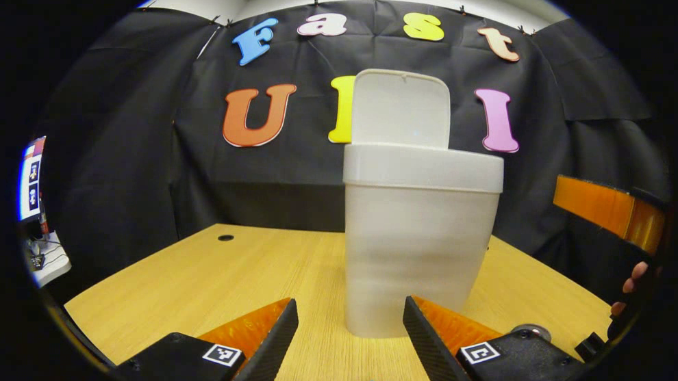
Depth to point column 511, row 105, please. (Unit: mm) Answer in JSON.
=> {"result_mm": 587}
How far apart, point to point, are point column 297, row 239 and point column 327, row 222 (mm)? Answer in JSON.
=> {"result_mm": 135}
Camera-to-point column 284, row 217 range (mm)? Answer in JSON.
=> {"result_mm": 730}
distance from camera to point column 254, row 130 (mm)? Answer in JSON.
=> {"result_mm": 731}
